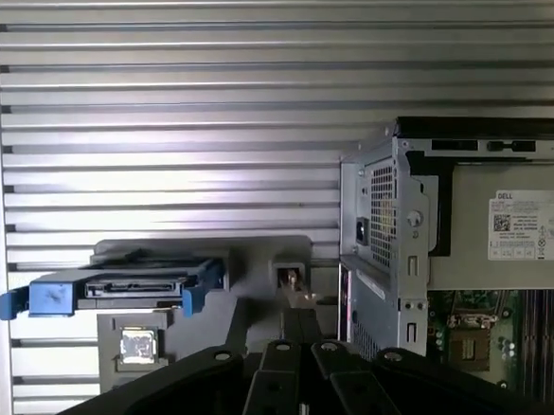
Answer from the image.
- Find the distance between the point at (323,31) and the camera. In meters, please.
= 0.372
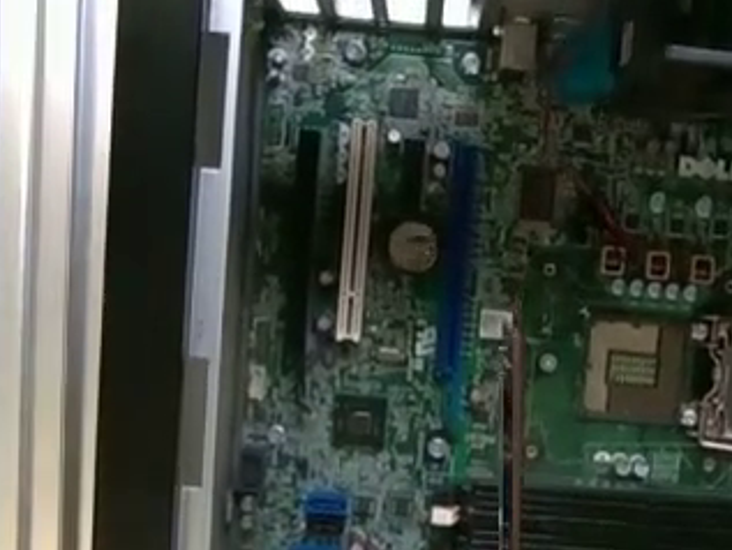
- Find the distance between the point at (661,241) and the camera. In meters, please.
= 0.366
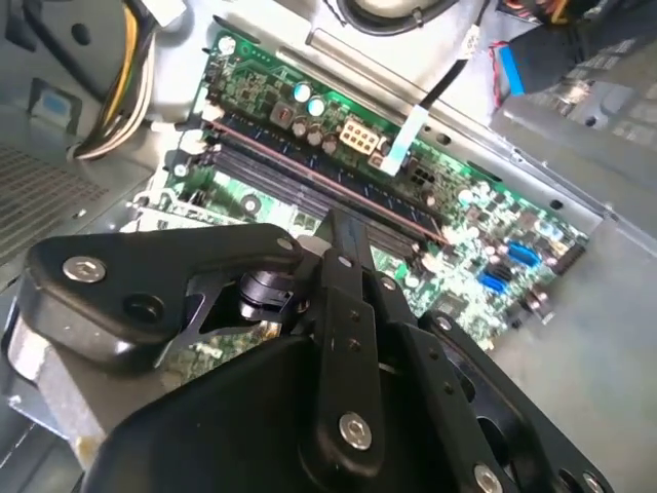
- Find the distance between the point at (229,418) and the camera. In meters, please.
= 0.063
